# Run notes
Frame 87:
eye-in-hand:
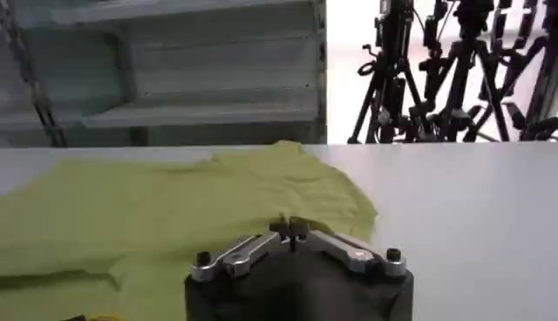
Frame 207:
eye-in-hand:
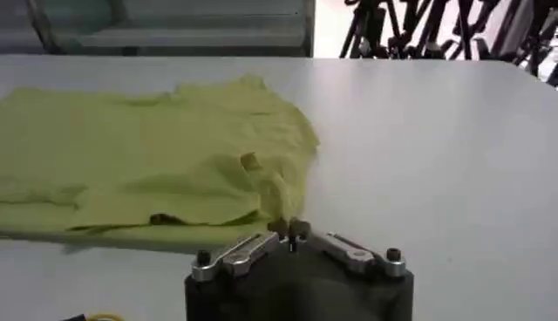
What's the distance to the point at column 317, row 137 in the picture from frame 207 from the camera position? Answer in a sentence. Along the camera's viewing axis, the point at column 317, row 137 in the picture from frame 207 is 36.6 cm out.
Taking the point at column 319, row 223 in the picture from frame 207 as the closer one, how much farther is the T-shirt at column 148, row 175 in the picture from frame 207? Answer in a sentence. With the point at column 319, row 223 in the picture from frame 207 set to zero depth, the T-shirt at column 148, row 175 in the picture from frame 207 sits at 5.7 cm.
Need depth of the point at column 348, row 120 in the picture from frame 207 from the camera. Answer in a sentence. Judging by eye, the point at column 348, row 120 in the picture from frame 207 is 40.1 cm from the camera.
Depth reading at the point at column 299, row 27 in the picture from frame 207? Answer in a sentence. The distance between the lens and the point at column 299, row 27 in the picture from frame 207 is 115.0 cm.
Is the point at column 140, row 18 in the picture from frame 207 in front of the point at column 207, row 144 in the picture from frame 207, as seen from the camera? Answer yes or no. No
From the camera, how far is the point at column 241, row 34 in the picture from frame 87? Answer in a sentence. The point at column 241, row 34 in the picture from frame 87 has a depth from the camera of 124.3 cm.
